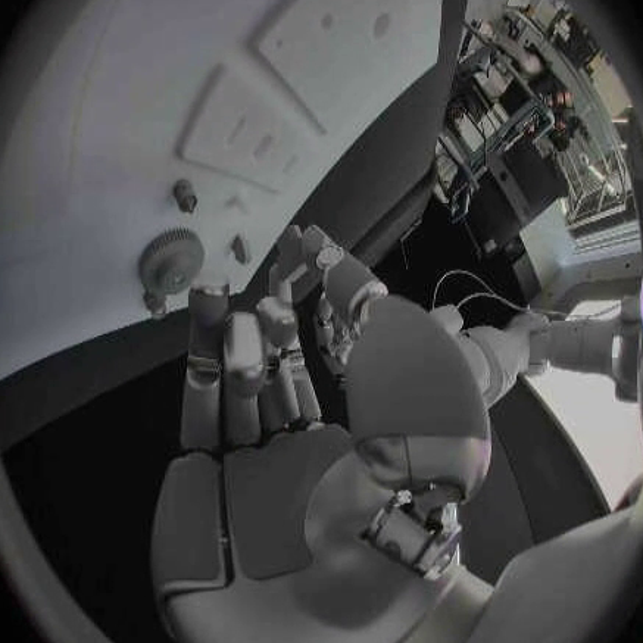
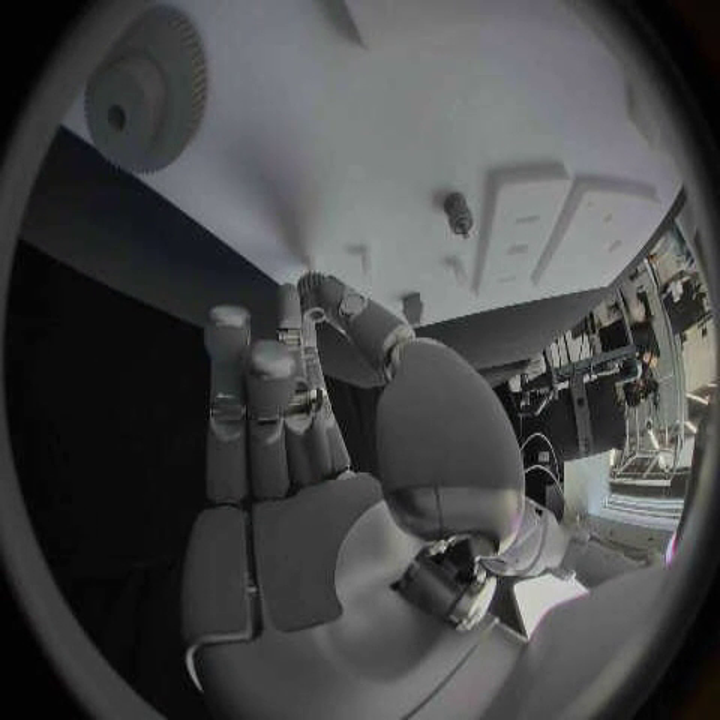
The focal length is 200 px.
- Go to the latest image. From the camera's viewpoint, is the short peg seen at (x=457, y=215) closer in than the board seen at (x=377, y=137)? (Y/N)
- N
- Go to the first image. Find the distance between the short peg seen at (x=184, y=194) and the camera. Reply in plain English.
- The depth of the short peg seen at (x=184, y=194) is 0.101 m.
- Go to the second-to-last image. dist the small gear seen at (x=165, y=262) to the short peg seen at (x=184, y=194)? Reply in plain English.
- As the crow flies, the small gear seen at (x=165, y=262) to the short peg seen at (x=184, y=194) is 0.052 m.
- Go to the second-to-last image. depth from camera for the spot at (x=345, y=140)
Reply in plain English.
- The photo places the spot at (x=345, y=140) at a depth of 0.182 m.
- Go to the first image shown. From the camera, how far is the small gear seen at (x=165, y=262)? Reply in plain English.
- From the look of it, the small gear seen at (x=165, y=262) is 0.127 m from the camera.
